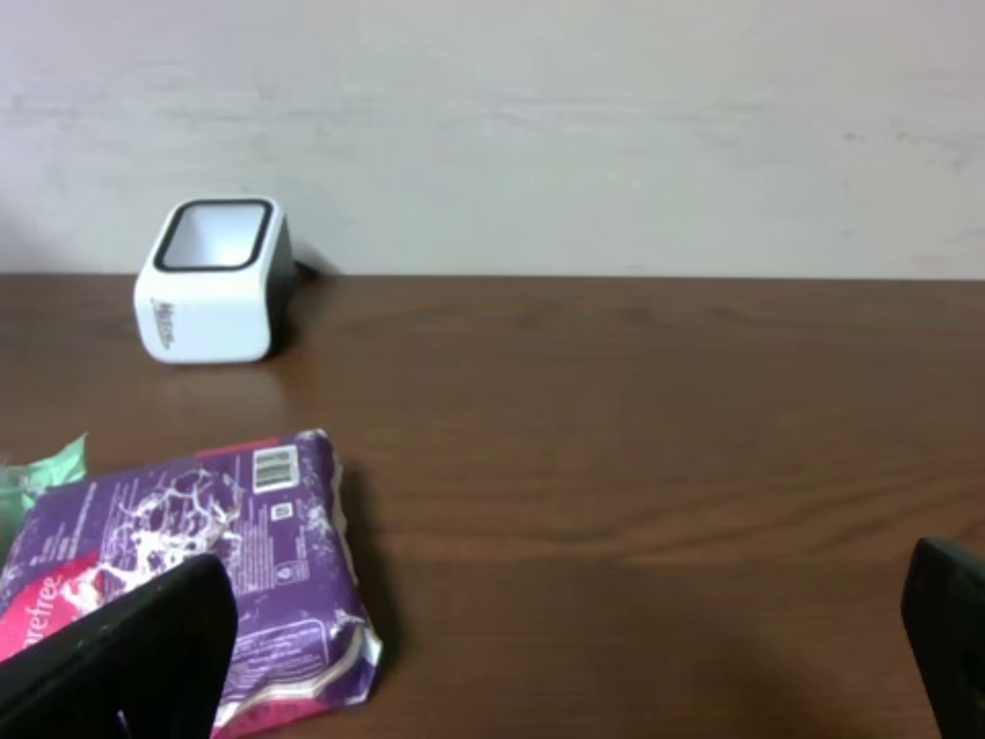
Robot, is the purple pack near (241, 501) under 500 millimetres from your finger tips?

Yes.

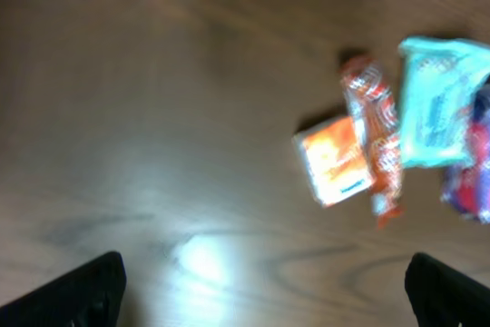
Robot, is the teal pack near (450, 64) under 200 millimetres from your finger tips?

No.

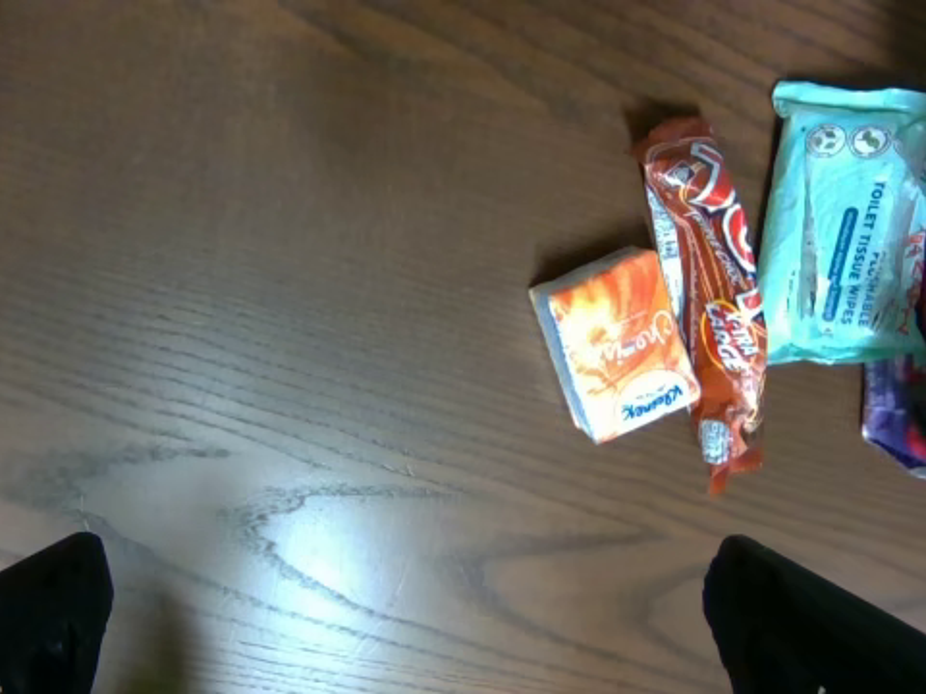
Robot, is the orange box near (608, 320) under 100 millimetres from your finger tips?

No.

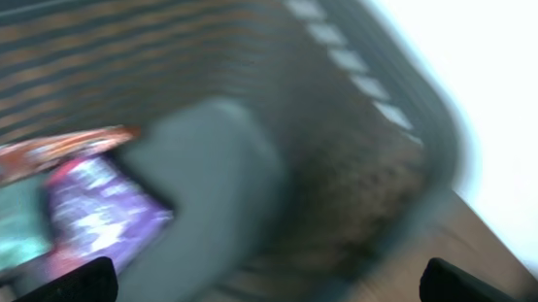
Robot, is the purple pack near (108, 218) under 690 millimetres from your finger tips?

Yes.

